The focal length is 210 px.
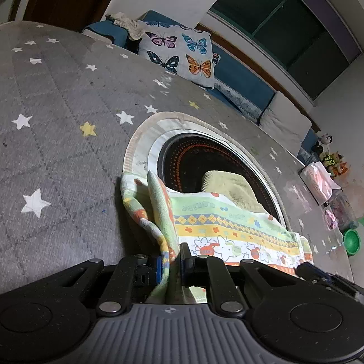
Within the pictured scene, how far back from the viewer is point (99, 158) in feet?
0.635

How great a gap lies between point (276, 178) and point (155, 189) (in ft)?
1.147

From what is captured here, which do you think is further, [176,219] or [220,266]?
[176,219]

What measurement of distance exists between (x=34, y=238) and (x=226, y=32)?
2.429 meters

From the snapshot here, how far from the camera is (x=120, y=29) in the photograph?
941mm

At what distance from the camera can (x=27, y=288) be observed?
54 millimetres

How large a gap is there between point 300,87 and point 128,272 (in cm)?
307.0

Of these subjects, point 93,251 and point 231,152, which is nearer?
point 93,251

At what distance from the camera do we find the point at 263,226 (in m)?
0.253

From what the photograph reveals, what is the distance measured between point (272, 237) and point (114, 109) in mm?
269

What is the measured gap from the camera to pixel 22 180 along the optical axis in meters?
0.134

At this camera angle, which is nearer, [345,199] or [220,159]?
[220,159]

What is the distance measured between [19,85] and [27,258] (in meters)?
0.216

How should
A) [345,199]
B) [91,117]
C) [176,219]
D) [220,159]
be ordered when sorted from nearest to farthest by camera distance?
[176,219] → [91,117] → [220,159] → [345,199]

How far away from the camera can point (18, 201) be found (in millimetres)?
123

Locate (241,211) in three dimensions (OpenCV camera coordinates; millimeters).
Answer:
(71, 34, 239)

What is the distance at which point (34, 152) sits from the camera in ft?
0.507

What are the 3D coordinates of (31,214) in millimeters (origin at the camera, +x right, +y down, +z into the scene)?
(-112, 22, 125)

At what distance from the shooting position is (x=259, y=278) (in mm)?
77

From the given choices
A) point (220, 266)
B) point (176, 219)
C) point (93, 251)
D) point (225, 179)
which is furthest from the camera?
point (225, 179)

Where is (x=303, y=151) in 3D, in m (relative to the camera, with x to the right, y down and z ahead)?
(1.420, -0.377, 2.116)

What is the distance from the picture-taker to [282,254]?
24.8cm

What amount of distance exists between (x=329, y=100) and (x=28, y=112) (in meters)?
3.274
